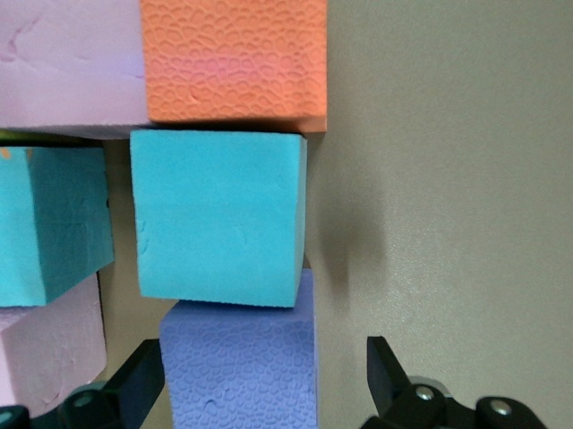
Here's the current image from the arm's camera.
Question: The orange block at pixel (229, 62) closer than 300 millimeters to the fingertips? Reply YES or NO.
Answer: YES

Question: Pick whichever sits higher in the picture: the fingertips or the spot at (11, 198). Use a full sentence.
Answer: The spot at (11, 198) is higher in the picture.

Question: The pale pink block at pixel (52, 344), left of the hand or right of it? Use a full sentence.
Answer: Compared with the jaws, the pale pink block at pixel (52, 344) is off to the left.

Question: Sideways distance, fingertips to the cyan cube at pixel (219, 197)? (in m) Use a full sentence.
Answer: Seen from the wrist camera, the cyan cube at pixel (219, 197) is offset from the fingertips by 0.013 meters left.

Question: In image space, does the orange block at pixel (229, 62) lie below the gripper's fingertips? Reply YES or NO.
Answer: NO.

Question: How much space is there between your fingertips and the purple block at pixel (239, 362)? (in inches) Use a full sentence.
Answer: Measured from the fingertips, the purple block at pixel (239, 362) is 1.5 inches away.

